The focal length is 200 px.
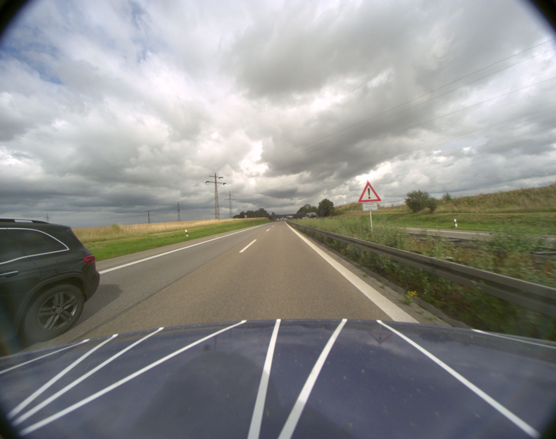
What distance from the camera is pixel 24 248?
2.57m

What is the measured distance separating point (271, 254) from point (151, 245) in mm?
9922

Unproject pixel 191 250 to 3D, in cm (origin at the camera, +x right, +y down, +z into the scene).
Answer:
(-504, 167, 1128)

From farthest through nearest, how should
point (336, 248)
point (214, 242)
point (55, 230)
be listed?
1. point (214, 242)
2. point (336, 248)
3. point (55, 230)

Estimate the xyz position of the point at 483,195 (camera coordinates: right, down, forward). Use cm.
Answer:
(2887, -376, 2760)

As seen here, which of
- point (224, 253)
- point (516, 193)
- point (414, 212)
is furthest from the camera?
point (414, 212)

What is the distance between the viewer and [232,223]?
4748cm

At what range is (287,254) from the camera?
9066 mm

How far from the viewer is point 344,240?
7971 millimetres

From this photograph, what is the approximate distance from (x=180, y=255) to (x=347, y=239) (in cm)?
808

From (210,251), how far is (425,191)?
3300cm

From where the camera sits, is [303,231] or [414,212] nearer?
[303,231]

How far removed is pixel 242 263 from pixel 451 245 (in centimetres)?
686

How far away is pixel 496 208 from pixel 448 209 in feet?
14.8

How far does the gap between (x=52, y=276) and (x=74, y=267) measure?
0.90ft

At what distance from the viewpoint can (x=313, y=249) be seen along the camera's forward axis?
1049 cm

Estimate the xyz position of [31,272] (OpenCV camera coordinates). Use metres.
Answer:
(-3.21, 0.66, 2.53)

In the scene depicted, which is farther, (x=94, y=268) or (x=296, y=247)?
(x=296, y=247)

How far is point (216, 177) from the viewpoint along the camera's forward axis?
58237 mm

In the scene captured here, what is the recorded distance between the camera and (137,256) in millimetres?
10138

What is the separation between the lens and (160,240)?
17.5 metres

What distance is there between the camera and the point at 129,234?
60.2ft

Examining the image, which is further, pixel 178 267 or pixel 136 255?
pixel 136 255
